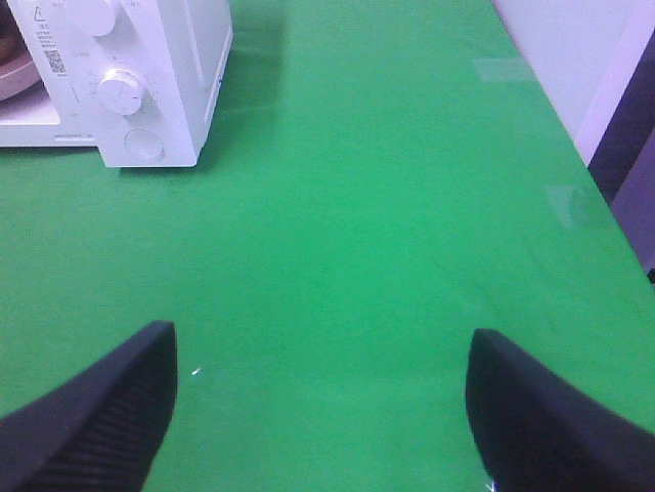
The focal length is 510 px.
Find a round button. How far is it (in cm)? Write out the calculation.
Pixel: (94, 17)
Endpoints: (69, 18), (116, 18)
Apparent span = 116 - 69 = 47 px
Physical span: about 3.5 cm
Distance = focal length * physical span / apparent span = 510 * 3.5 / 47 = 38.0 cm
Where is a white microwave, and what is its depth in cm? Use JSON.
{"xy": [119, 77], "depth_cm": 43.2}
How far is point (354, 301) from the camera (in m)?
0.432
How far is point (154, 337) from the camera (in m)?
0.101
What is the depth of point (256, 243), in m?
0.473
